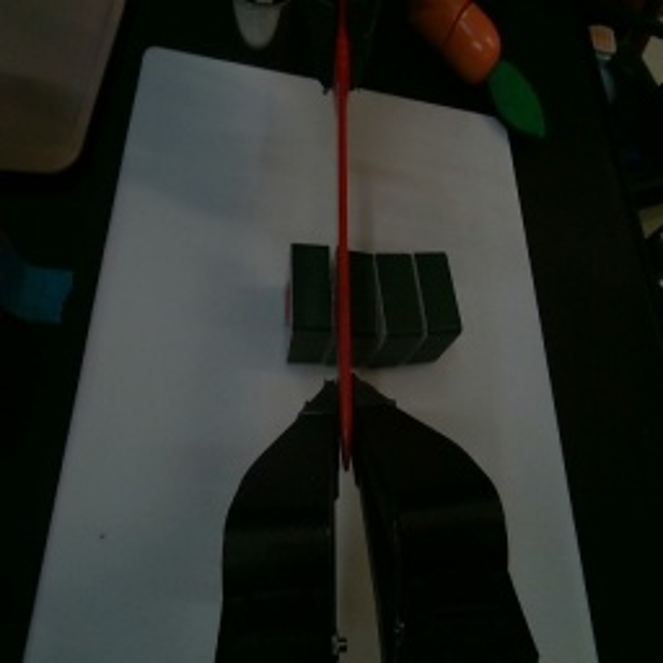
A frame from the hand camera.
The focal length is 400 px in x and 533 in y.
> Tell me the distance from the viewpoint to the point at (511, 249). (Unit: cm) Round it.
27 cm
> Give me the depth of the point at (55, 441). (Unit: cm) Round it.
19 cm
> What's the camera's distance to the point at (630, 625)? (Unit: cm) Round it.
20 cm
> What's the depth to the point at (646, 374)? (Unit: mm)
252 mm
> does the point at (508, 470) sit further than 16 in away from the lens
no
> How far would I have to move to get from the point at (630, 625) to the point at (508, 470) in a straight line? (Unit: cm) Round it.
8 cm
